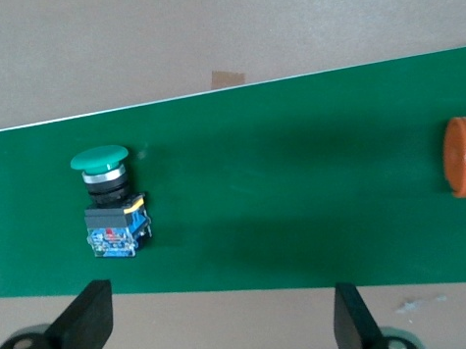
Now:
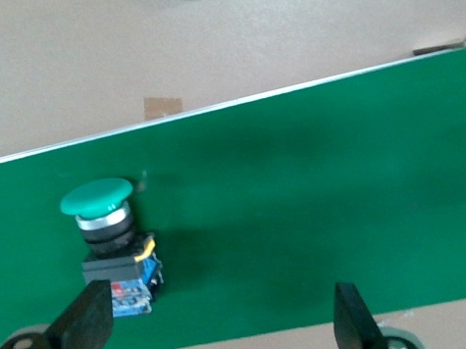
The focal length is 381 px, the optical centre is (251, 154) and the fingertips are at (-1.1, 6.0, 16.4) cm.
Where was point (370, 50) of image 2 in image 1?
[426, 38]
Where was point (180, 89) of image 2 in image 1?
[244, 65]
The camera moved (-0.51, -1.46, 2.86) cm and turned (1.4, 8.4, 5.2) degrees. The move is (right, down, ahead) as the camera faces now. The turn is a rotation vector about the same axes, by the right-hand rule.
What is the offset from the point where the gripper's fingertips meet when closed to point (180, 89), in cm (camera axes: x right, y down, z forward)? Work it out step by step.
In image 1: (244, 65)
Lens distortion: small
Corrected for the turn = (244, 65) rotated by (-1.4, -8.4, -5.2) degrees = (180, 77)
Shift in y = 77 - 89 = -12 px
Pixels from centre = 77 - 154 = -77 px
Depth = (focal length * move down - pixels from centre * move ahead) / shift = (381 * (-1.46) - (-77) * 2.86) / (-12) = (-556.26 - (-220.22)) / (-12) = -336.04 / (-12) = 28.0 cm
Right of the camera = (x - centre x) * depth / focal length = (180 - 251) * 28.0 / 381 = -5.2 cm
Down from the camera = (y - centre y) * depth / focal length = (89 - 154) * 28.0 / 381 = -4.8 cm
Offset = (right, down, depth) - fingertips = (-5.2, -4.8, 28.0) - (-1.1, 6.0, 16.4) = (-4.1, -10.8, 11.6) cm
Between the fingers? no
